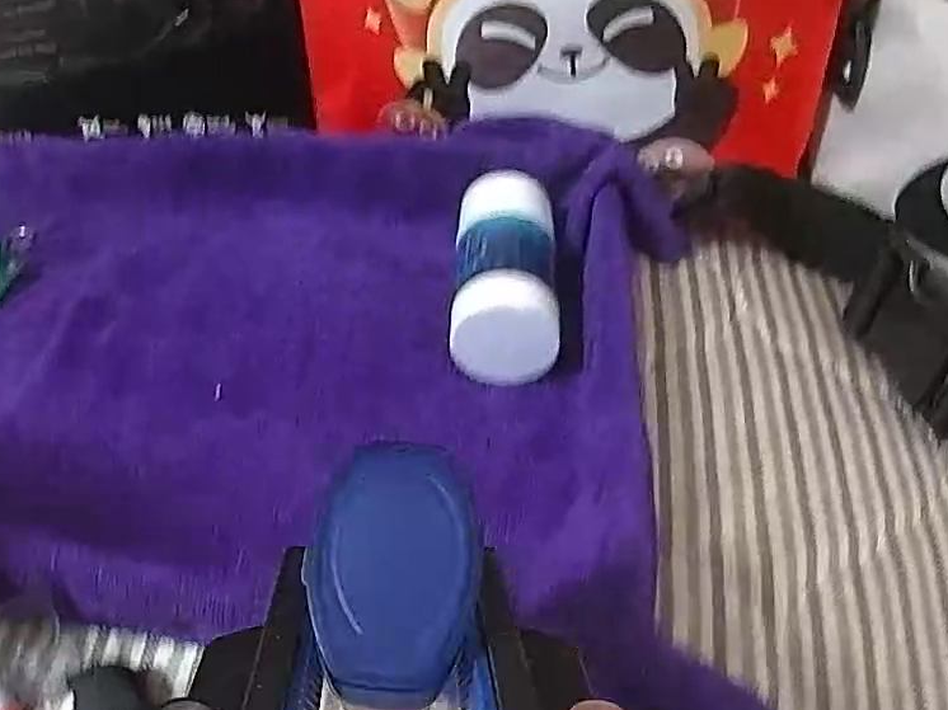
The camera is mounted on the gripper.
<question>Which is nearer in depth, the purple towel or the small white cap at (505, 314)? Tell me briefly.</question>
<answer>The closer one is the small white cap.</answer>
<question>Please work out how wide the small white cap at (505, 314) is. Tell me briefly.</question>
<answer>My estimate is 3.5 cm.</answer>
